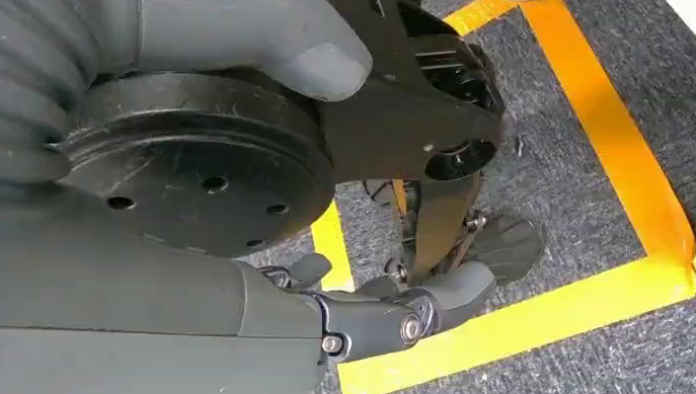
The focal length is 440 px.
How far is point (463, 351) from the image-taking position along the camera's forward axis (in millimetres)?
552

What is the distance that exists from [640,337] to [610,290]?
58 millimetres

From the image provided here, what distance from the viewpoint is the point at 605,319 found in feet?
1.59

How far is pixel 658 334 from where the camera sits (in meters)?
0.45

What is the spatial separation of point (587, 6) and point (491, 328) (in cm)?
46.2

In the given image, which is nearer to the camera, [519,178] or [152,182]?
[152,182]

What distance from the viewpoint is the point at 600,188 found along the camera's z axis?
1.716 ft

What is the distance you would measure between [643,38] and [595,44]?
57 millimetres

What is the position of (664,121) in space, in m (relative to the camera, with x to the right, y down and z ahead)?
(0.379, -0.091, 0.499)

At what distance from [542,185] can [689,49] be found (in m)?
0.24

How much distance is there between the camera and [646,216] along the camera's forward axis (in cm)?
48.7

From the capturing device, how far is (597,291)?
496 mm

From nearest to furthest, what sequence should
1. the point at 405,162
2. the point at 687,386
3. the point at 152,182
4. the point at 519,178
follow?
the point at 152,182
the point at 405,162
the point at 687,386
the point at 519,178

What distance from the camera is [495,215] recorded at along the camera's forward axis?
1.903 feet

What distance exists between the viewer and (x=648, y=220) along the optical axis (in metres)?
0.48

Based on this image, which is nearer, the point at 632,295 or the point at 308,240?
the point at 632,295

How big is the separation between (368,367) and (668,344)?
36.2cm

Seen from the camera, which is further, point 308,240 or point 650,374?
point 308,240

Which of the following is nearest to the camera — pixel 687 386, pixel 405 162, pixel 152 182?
pixel 152 182

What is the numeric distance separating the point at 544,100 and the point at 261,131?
1.823ft

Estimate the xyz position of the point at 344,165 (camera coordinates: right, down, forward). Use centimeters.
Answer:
(-0.1, -1.6, 22.2)

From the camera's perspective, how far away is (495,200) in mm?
589

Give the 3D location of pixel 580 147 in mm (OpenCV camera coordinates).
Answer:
(301, -65, 549)
